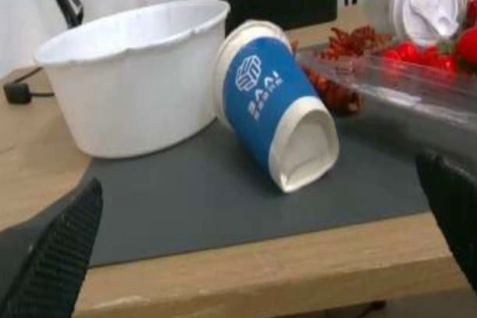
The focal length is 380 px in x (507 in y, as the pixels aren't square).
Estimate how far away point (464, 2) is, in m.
0.511
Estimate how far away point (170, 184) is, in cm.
33.9
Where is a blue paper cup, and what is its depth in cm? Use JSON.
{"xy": [268, 101], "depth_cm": 29.7}
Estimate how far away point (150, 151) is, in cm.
39.0
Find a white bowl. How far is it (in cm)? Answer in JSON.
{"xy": [129, 72], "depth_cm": 34.8}
